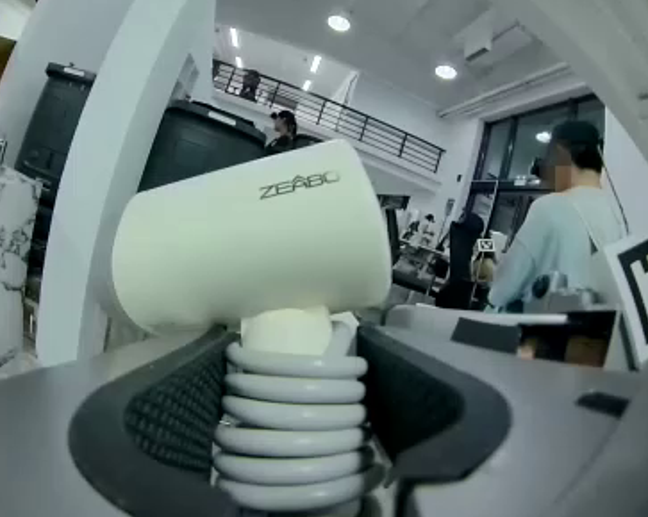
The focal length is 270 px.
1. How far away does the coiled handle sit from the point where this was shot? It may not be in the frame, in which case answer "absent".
Measured from the camera, the coiled handle is 65 mm away.
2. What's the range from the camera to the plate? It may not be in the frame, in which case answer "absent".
absent
